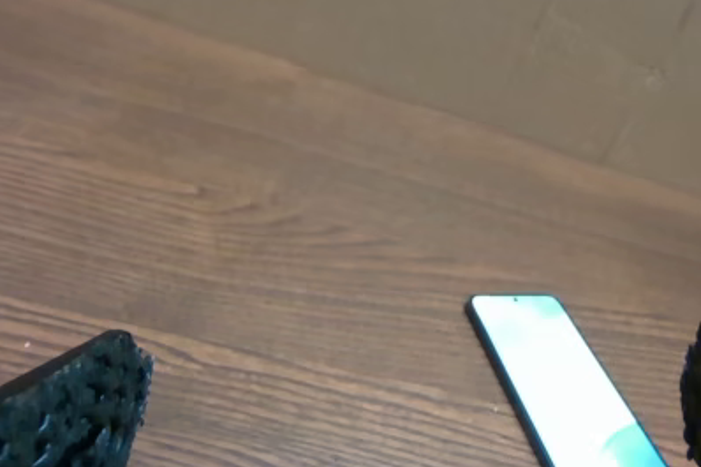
Expressed in the hand's own frame, the displacement to the phone seen at column 582, row 427 is 9.1 cm right, 20.3 cm down and 14.9 cm forward.
